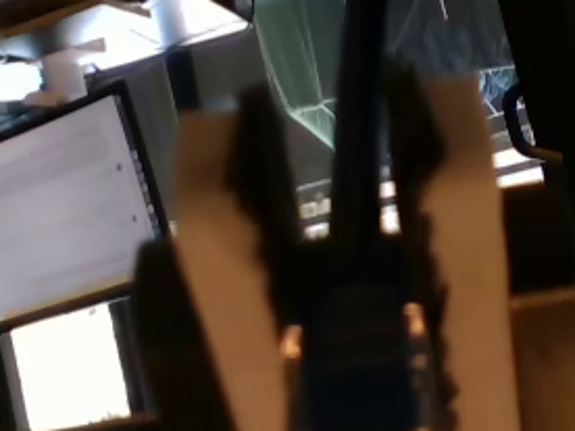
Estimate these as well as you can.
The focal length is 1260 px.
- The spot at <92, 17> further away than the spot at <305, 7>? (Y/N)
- N.
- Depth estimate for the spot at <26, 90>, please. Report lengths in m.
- 2.09 meters.
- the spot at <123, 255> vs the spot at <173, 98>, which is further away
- The spot at <173, 98>.
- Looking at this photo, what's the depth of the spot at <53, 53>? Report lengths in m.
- 1.97 meters.
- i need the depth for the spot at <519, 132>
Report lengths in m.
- 2.21 meters.
